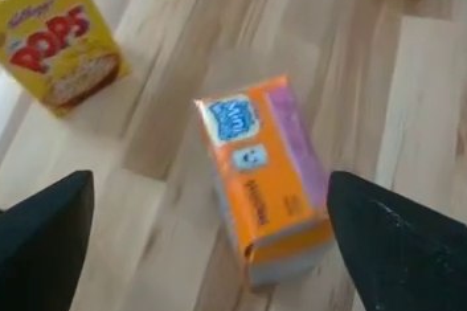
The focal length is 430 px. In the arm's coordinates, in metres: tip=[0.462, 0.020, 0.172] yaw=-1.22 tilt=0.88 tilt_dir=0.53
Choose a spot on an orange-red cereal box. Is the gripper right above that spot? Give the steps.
Orange-red cereal box: pixel (261, 189)
Spot straight below the gripper: (238, 245)
Error right in the image ~ 0.010 m
Error up in the image ~ 0.019 m
Image right, in the arm's axes = (cos(yaw), sin(yaw)) = (cos(-1.22), sin(-1.22)) = (0.344, -0.939)
Image up, in the arm's axes = (-sin(yaw), cos(yaw)) = (0.939, 0.344)
Move = error right * image right + error up * image up = 0.010 * (0.344, -0.939) + 0.019 * (0.939, 0.344) = (0.021, -0.003) m
Target = tip + move = (0.462, 0.020) + (0.021, -0.003) = (0.483, 0.017) m
Length of the move = sqrt(0.021**2 + (-0.003)**2) = 0.021 m
Lined up (within 0.02 m)? 0.021 >= 0.02, so no
